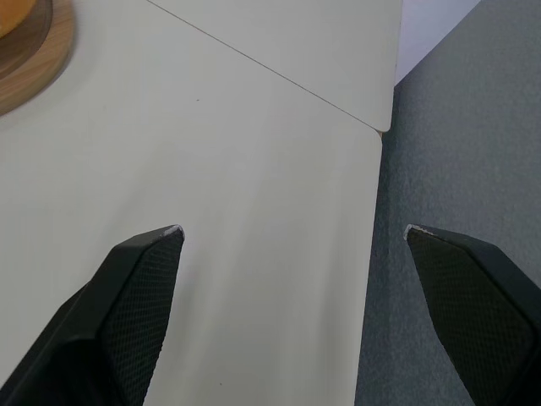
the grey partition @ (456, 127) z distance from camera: 27 centimetres
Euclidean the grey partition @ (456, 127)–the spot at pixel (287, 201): 16 centimetres
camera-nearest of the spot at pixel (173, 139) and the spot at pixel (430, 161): the spot at pixel (173, 139)
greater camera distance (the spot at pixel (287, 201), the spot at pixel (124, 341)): the spot at pixel (287, 201)
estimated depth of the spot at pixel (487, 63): 27 centimetres
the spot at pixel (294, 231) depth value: 22 centimetres
